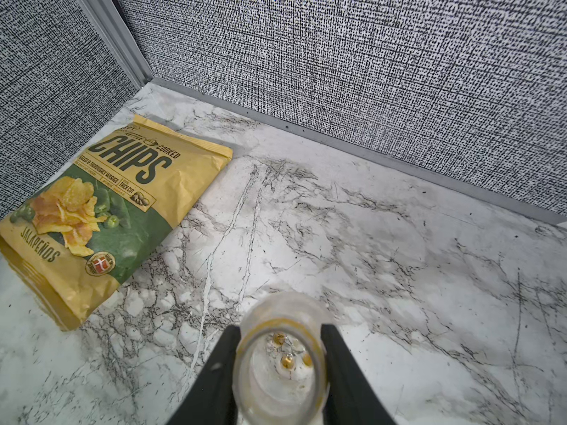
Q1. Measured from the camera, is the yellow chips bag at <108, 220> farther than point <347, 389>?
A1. Yep

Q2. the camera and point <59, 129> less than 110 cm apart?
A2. Yep

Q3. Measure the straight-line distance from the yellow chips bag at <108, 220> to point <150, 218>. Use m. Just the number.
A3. 0.045

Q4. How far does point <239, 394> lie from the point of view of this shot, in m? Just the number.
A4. 0.076

